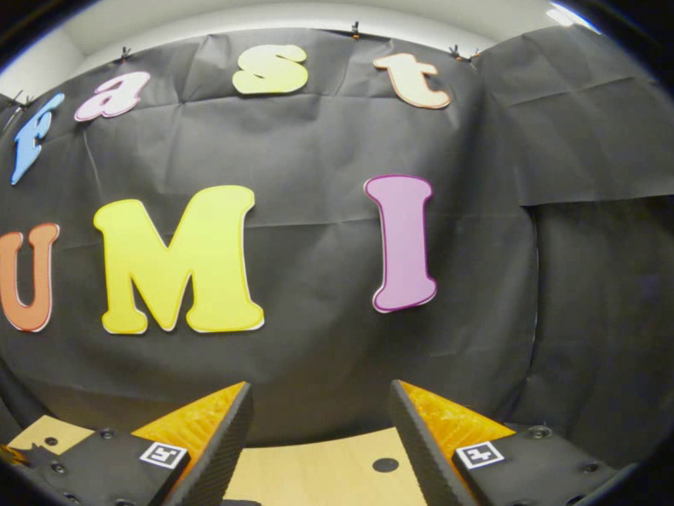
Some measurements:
> what is distance between the surface at (296,292) and the surface at (385,163)
Give it in inches. A rough figure will do.
That's roughly 15 inches.
> Please report the distance between the lens and the surface at (259,250). Give it in inches. A rough figure will do.
It's 20 inches away.
> What's the as-the-crow-flies distance from the surface at (229,177) to the surface at (446,113)? Give it in inches. A rough figure will do.
~25 inches
